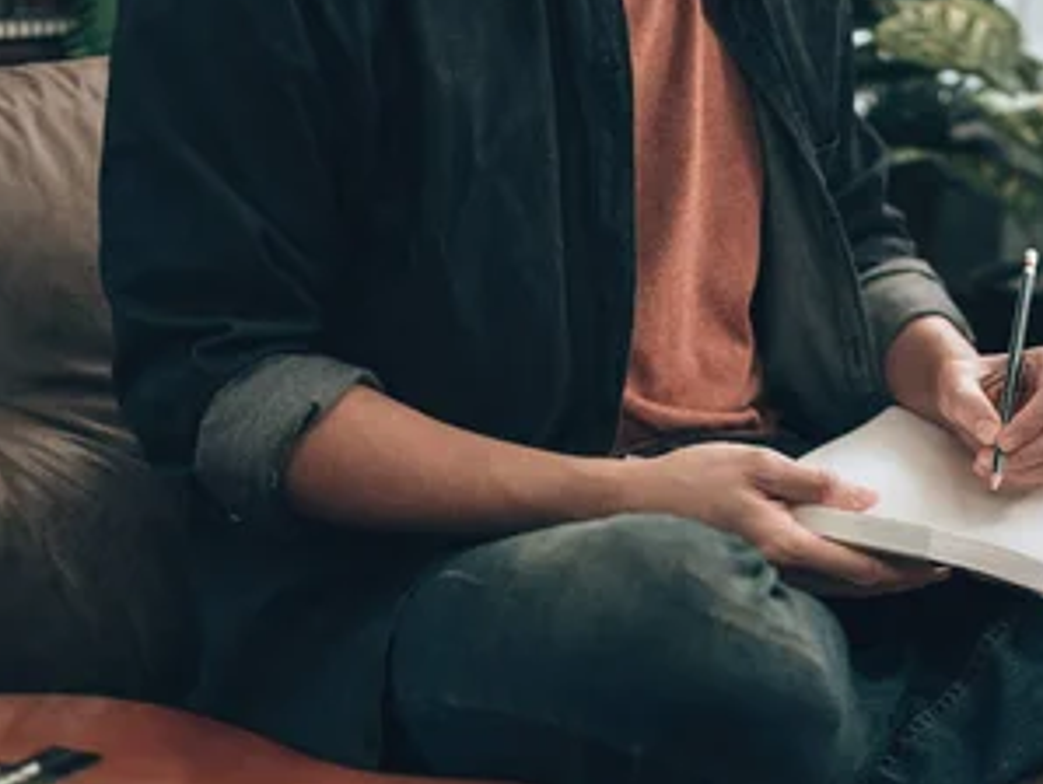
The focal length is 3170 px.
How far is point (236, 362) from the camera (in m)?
1.630
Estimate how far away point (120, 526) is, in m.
1.746
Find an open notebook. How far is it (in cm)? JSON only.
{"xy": [971, 509], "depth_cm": 169.8}
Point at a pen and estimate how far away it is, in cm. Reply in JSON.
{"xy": [1016, 355], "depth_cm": 174.7}
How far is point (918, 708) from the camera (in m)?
1.731
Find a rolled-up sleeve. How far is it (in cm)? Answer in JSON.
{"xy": [267, 432], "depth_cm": 160.5}
